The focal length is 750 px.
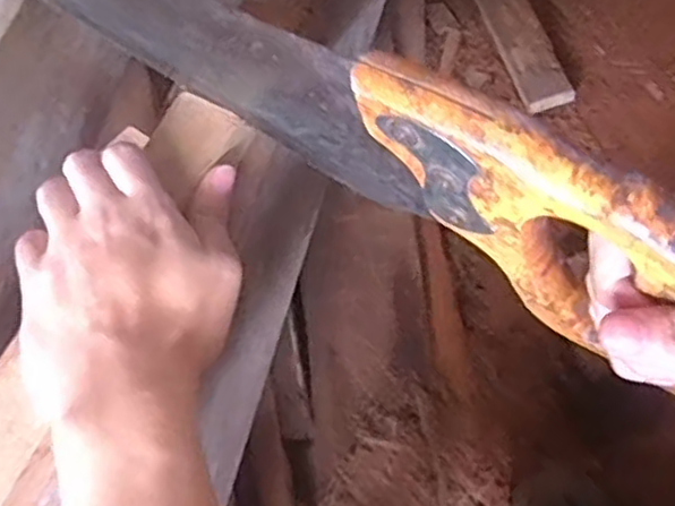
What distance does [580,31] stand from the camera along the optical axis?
907 mm

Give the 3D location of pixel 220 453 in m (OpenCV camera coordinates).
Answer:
(-0.063, 0.108, 0.441)

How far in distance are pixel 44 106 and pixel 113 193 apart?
8.10 inches

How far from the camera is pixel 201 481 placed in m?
0.287

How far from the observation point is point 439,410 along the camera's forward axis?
721 millimetres

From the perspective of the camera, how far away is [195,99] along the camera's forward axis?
39.0cm

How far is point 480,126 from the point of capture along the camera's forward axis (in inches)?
9.99

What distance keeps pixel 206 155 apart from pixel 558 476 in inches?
17.99

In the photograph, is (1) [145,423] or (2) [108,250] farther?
(2) [108,250]

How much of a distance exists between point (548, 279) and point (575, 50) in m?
0.664

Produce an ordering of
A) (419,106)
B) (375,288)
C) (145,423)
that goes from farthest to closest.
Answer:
(375,288)
(145,423)
(419,106)

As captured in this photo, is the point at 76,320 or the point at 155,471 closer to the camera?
the point at 155,471

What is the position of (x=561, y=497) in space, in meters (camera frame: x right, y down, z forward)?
(0.191, 0.204, 0.656)

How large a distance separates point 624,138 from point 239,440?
593 millimetres

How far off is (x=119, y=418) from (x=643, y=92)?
76.3cm

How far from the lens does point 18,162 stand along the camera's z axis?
1.641 feet

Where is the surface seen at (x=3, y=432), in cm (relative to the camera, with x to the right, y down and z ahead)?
(-13.4, 7.1, 33.4)

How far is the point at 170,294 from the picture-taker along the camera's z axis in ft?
1.058

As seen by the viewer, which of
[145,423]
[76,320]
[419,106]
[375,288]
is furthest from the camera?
[375,288]

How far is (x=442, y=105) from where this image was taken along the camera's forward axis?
25.9 cm

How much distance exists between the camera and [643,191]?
0.790ft

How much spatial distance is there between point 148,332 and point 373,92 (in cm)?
13.1
